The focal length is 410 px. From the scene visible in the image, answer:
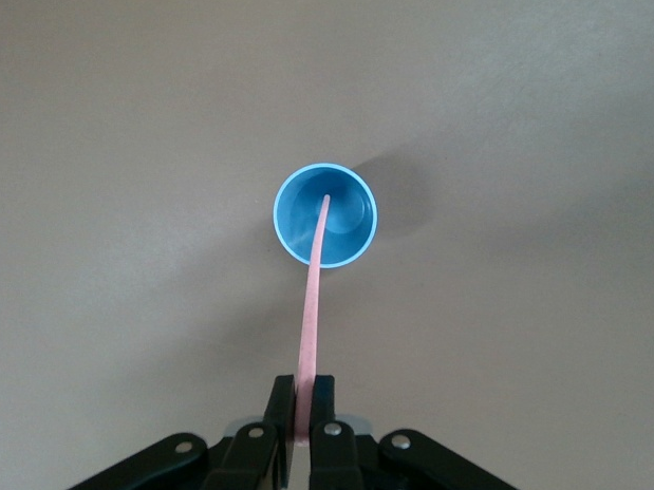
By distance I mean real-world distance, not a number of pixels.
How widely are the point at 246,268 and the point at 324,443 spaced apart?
34.0 cm

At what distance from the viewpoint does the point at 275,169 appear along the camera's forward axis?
41.7cm

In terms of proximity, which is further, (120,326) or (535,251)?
(120,326)

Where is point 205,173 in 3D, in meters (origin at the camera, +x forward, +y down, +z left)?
(0.429, -0.075, 0.127)

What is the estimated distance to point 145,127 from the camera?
0.432m

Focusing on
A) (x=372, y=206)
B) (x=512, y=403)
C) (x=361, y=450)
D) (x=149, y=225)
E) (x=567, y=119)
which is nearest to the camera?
(x=361, y=450)

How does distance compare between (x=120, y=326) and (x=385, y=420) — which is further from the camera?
(x=120, y=326)

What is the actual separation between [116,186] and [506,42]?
0.418m

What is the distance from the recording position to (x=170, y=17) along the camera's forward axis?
0.411 meters

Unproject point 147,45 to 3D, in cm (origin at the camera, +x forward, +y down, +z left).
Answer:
(41.9, -20.4, 18.4)

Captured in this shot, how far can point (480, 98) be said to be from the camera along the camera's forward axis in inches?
14.86

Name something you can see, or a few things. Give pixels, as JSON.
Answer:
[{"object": "chopstick", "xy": [311, 311]}]

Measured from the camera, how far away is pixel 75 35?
43.0cm

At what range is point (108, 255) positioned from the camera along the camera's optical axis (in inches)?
18.17

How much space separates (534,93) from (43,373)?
2.056ft

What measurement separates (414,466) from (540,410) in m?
0.386

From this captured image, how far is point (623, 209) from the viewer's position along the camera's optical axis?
37.1 cm

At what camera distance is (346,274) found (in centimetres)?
42.1
